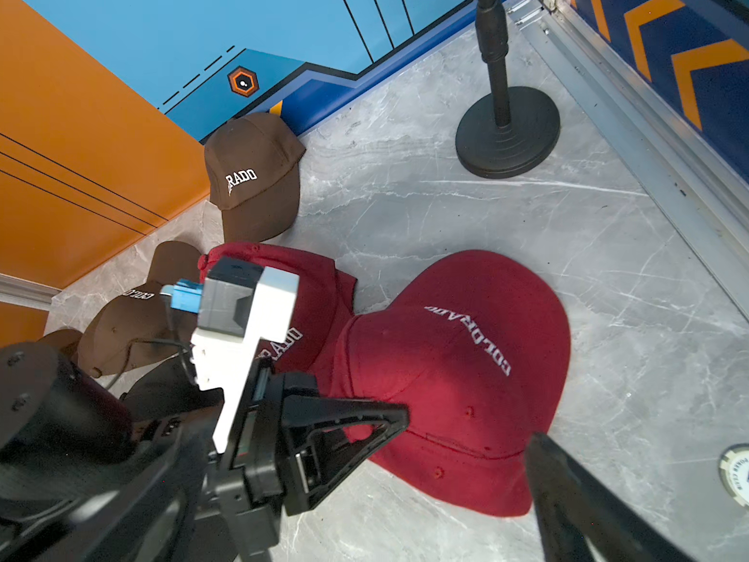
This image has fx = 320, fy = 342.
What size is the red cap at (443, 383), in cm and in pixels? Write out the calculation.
Physical span ≈ 21.0 cm
Edges: (415, 486), (481, 250)
Span in the image = √((481 − 415)² + (486 − 250)²) = 245 px
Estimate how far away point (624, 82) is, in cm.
39.4
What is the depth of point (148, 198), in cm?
64.7
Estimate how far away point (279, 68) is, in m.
0.503
